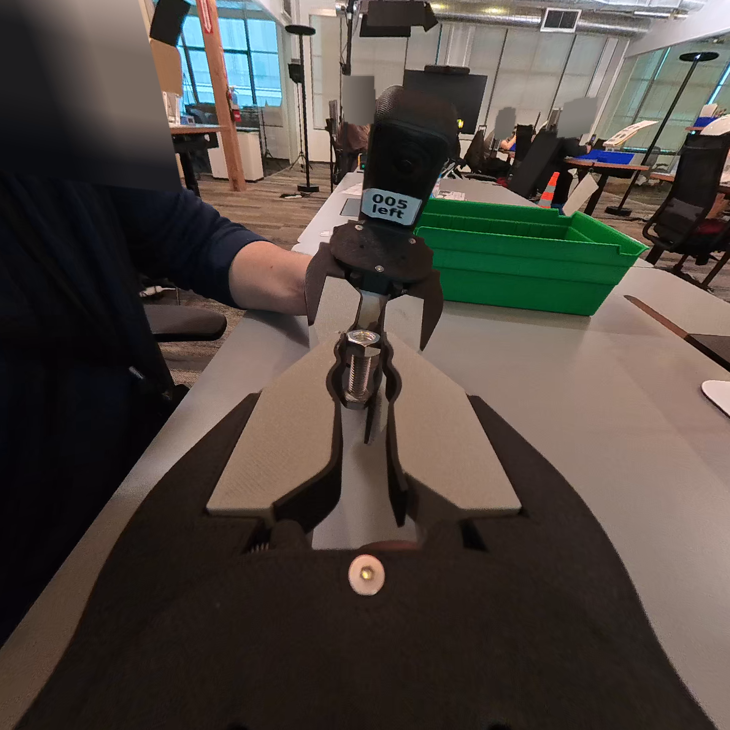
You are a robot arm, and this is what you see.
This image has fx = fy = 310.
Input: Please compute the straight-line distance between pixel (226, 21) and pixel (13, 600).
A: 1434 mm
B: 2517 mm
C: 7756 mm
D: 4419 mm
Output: C
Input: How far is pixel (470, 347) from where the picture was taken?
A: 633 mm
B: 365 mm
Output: B
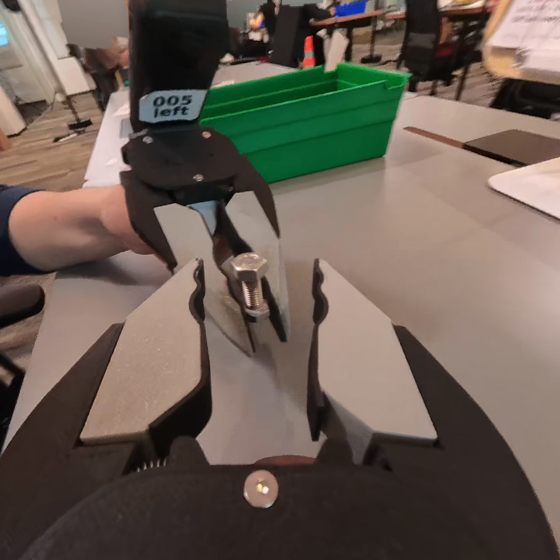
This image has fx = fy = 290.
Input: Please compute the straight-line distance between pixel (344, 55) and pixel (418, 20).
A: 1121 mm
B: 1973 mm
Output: B
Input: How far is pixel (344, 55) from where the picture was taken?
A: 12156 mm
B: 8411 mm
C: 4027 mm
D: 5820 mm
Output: C
